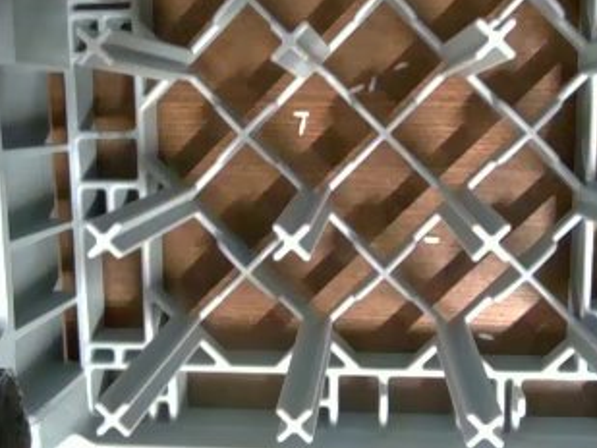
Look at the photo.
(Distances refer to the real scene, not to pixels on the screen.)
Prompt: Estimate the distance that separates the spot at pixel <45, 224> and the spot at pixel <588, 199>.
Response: about 20.7 cm

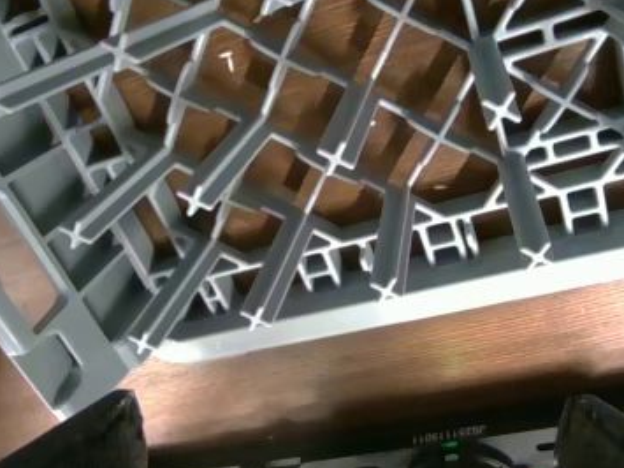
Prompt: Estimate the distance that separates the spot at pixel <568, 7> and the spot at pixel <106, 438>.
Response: about 22.3 cm

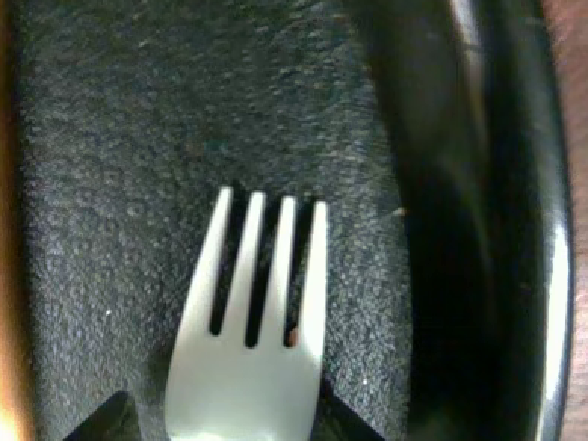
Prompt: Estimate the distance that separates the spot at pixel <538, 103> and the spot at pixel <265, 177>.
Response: about 4.3 cm

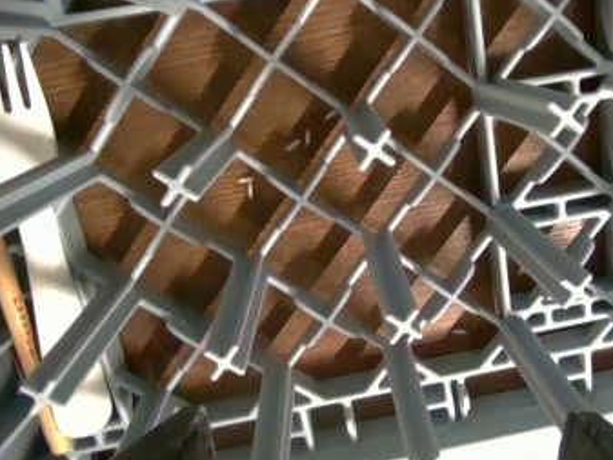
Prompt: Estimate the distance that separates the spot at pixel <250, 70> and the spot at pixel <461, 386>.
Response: about 16.9 cm

